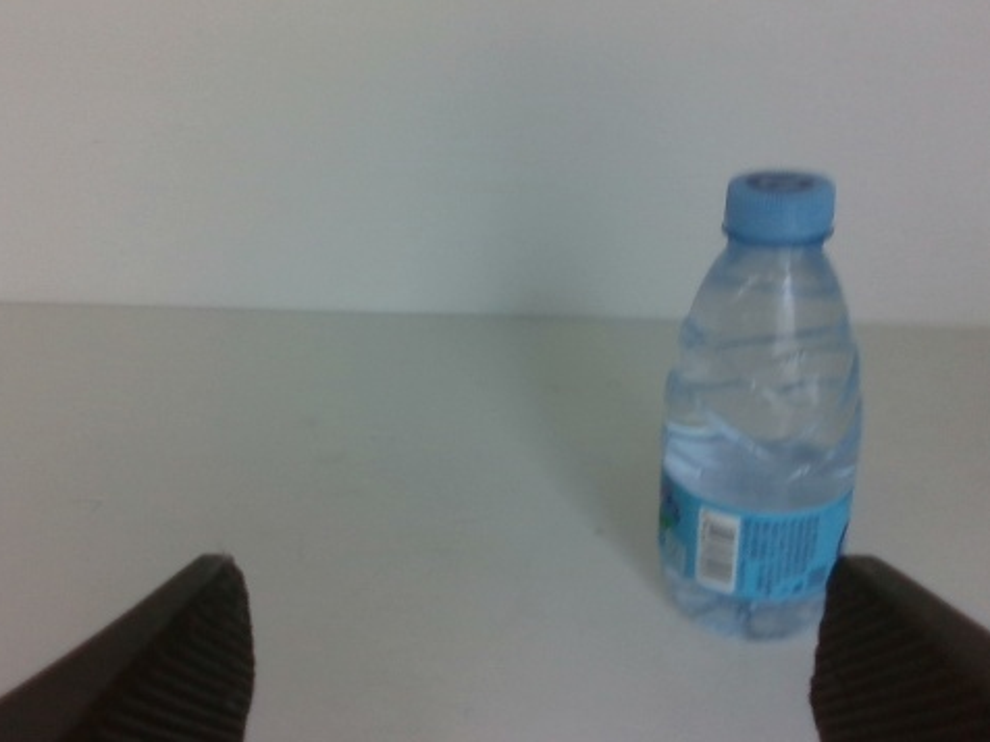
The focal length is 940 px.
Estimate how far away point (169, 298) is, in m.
0.63
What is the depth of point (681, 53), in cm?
50.3
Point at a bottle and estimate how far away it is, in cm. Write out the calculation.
Location: (764, 406)
Edge pixels: (751, 639), (775, 172)
Apparent size = √((775 - 751)² + (639 - 172)²) = 468 px
Actual size ≈ 15.6 cm
Distance = focal length · actual size / apparent size = 940 · 15.6 / 468 = 31.3 cm
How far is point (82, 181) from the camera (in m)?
0.60
